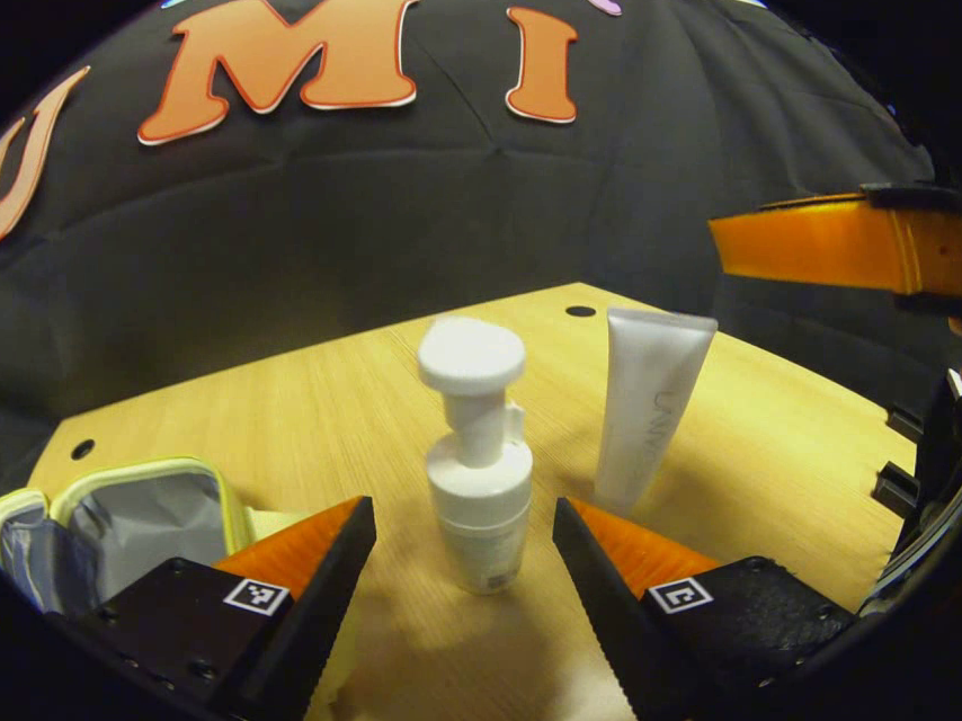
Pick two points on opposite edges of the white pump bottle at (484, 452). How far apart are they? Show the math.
Real size ≈ 3.9 cm
Opposite edges: (427, 457), (528, 449)
Size in the image = √((528 - 427)² + (457 - 449)²) = 101 px
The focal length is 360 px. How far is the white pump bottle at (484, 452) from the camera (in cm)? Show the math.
Depth = focal length × real size / size in the image = 360 × 3.9 / 101 = 13.9 cm
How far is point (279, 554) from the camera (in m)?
0.086
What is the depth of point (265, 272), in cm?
39.9
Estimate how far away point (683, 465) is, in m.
0.256
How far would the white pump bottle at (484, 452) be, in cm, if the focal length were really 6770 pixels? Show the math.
Depth = focal length × real size / size in the image = 6770 × 3.9 / 101 = 261.4 cm
